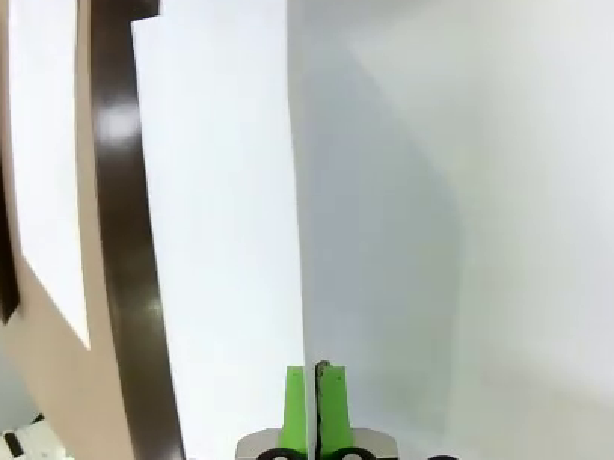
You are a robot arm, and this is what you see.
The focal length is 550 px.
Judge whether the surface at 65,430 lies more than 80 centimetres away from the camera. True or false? false
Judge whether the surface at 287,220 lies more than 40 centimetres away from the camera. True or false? false
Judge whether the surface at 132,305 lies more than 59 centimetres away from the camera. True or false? false
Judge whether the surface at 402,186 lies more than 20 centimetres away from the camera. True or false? false
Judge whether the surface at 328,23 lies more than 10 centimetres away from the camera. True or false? true
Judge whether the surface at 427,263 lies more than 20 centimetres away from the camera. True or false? false
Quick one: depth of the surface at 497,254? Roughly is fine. 13 centimetres, roughly.
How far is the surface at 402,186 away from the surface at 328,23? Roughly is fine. approx 5 centimetres
